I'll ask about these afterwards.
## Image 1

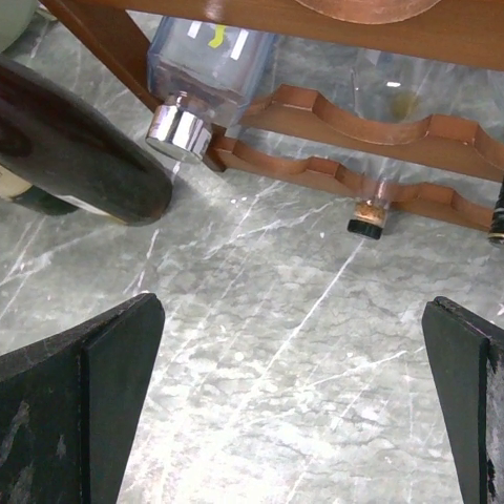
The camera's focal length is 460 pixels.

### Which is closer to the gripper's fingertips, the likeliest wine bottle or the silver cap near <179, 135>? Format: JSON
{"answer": "silver cap"}

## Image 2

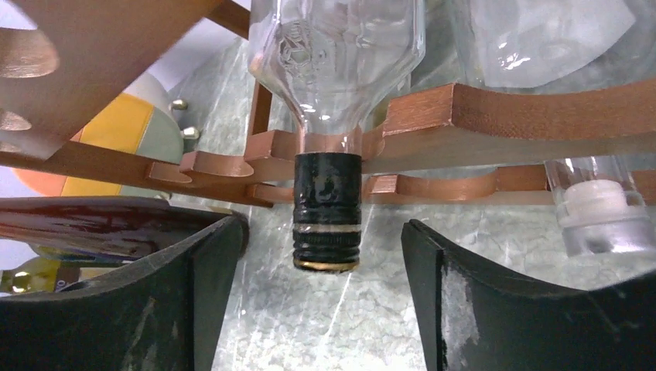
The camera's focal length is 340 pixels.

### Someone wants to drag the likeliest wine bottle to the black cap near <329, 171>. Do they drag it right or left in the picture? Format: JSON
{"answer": "right"}

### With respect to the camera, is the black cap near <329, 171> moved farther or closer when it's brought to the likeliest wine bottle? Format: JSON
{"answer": "farther"}

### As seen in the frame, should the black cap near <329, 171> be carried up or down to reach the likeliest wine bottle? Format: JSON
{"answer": "down"}

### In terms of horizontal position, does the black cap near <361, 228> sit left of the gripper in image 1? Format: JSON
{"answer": false}

